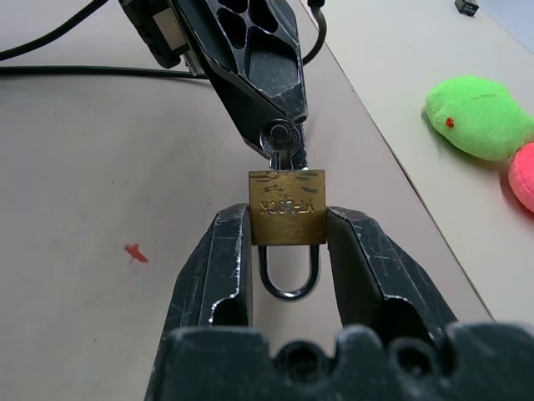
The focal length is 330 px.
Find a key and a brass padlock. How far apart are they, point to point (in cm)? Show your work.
Key: pixel (280, 139), depth ≈ 11.5 cm
Brass padlock: pixel (287, 219), depth ≈ 10.8 cm
Gap across the image ≈ 2.8 cm
Depth gap = 11.5 - 10.8 = 0.7 cm
Total distance = √(gap across the image² + depth gap²) = √(2.8² + 0.7²) = 2.9 cm
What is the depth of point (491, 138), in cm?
25.7
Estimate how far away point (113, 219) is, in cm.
19.5
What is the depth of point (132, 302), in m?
0.170
